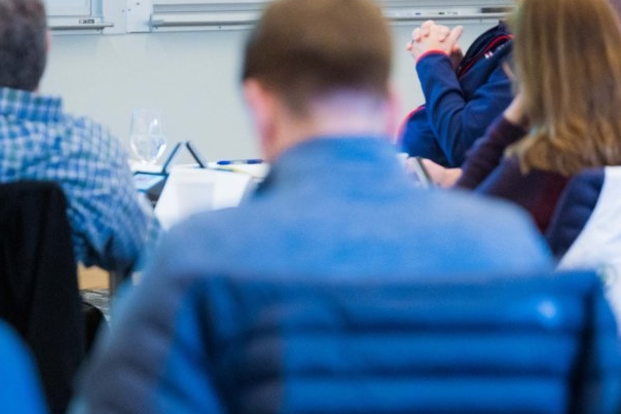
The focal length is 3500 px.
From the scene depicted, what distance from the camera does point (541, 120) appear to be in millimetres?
5950

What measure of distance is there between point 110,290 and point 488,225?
3347mm

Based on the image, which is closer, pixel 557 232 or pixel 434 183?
pixel 557 232

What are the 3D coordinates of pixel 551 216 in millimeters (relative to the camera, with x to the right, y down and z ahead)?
(397, 15, 5775)

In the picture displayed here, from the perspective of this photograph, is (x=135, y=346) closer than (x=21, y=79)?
Yes

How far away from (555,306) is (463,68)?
5.77 m

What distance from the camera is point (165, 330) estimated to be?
299 cm

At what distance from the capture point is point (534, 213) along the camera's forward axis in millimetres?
5779

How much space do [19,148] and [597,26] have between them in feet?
3.39

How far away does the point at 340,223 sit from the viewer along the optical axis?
11.3 ft

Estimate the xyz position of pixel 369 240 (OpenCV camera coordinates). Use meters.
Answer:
(0.06, 0.03, 3.40)

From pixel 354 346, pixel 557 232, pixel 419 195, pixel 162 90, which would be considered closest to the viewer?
pixel 354 346

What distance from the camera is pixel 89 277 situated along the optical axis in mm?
7578

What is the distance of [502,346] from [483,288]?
56 millimetres

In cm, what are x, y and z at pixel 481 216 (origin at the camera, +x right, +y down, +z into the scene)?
(17, 1, 351)

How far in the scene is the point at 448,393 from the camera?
306 centimetres

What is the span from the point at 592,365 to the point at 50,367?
226cm

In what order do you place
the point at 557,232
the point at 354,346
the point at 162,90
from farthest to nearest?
the point at 162,90 > the point at 557,232 > the point at 354,346

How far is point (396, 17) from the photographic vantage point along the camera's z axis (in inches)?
571

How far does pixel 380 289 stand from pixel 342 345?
0.21ft

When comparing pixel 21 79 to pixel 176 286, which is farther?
pixel 21 79

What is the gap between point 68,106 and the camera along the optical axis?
13.8 metres

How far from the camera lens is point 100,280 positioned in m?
7.55
